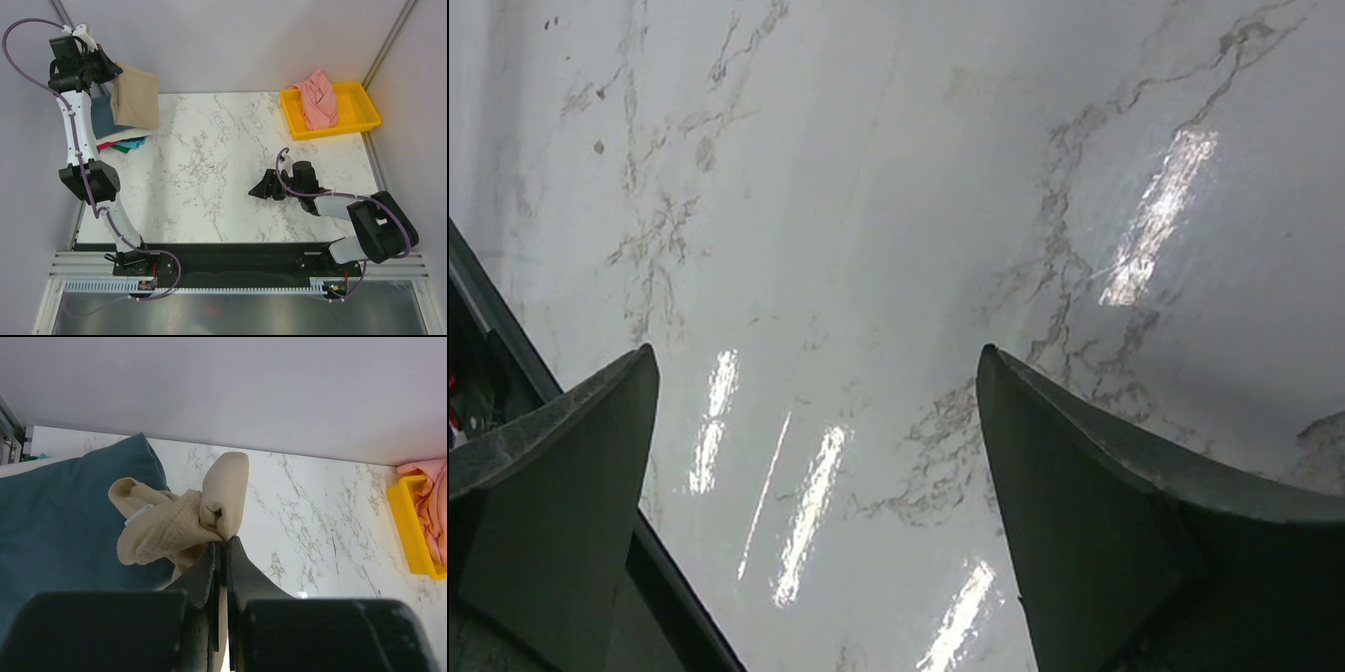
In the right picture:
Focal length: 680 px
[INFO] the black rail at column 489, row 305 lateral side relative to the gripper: left
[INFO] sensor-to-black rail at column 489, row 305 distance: 46.3 cm
